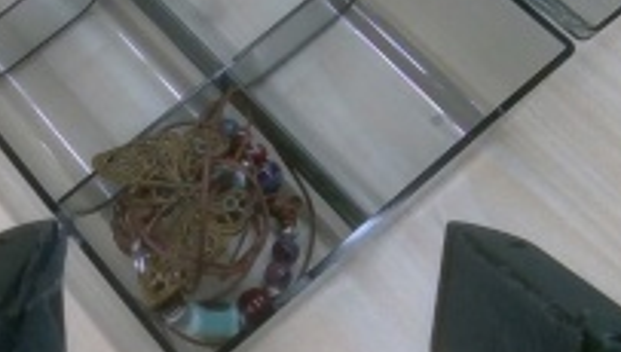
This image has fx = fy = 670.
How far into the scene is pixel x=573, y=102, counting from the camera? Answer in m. It's about 0.223 metres away.
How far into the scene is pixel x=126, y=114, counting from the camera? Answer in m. It's about 0.208 metres away.
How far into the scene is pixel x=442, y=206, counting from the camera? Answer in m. It's about 0.208 metres away.
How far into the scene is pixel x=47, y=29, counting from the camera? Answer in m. It's about 0.209 metres away.
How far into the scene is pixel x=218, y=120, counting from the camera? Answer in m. It's about 0.197 metres away.
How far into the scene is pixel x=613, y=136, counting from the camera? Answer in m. It's about 0.220 metres away.
